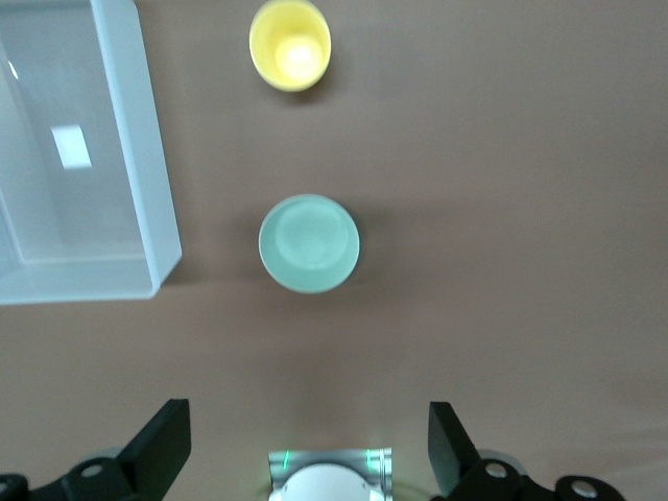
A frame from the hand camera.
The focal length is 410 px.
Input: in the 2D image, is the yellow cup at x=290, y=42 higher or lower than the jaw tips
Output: Higher
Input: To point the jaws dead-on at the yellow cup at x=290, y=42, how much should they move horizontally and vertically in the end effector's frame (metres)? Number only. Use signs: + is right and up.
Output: (-0.042, 0.274)
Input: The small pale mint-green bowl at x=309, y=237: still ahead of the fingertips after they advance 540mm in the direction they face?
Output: No
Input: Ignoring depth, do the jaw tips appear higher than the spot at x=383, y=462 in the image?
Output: Yes
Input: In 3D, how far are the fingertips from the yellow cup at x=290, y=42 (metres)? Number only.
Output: 0.416
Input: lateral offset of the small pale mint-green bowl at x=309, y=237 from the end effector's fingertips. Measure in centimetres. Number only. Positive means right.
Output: -2.6
